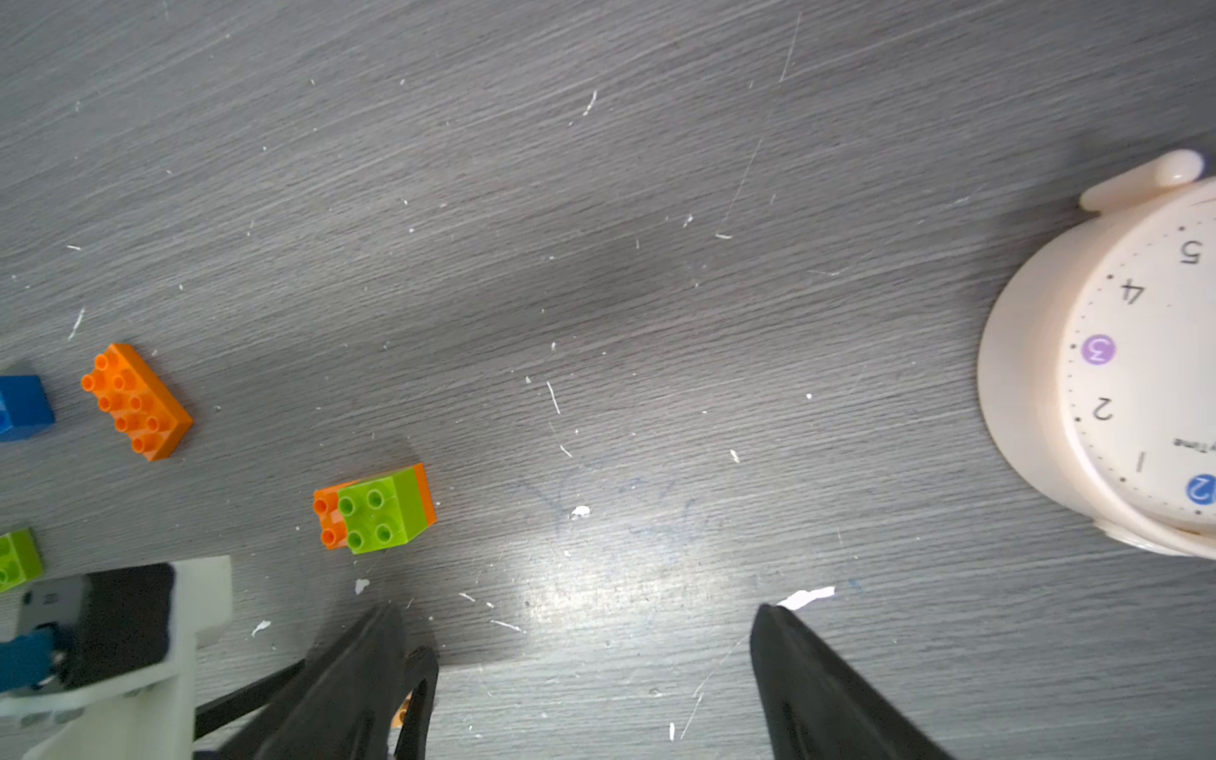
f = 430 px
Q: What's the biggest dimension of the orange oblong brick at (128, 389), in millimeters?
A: 68mm
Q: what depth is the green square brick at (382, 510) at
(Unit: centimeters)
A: 20.7cm
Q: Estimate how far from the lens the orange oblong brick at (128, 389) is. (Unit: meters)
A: 0.253m
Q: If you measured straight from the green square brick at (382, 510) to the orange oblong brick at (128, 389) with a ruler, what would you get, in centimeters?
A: 18.8cm
